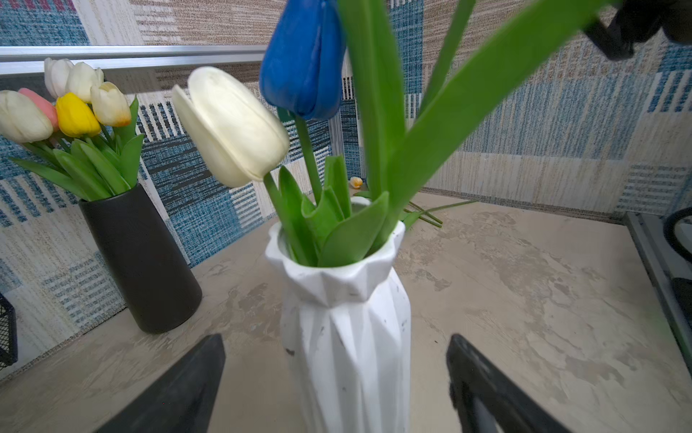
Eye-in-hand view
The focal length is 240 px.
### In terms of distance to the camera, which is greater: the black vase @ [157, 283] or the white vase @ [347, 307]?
I think the black vase.

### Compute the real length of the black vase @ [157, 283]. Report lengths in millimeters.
Roughly 210 millimeters at its longest.

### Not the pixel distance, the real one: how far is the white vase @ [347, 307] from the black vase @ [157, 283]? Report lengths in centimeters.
Around 37.3 centimeters.

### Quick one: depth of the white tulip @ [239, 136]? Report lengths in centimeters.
I'd estimate 9.0 centimeters.

